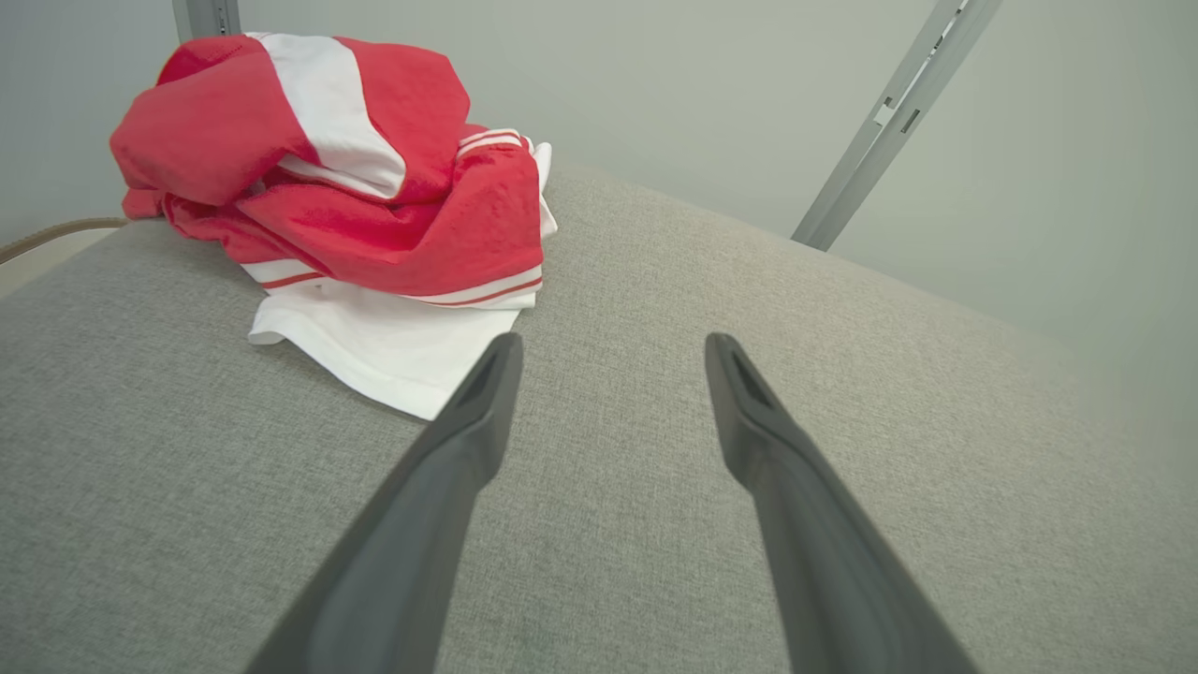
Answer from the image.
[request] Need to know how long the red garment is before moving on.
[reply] About 19.4 centimeters, I think.
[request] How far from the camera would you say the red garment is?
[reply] 19.8 centimeters, roughly.
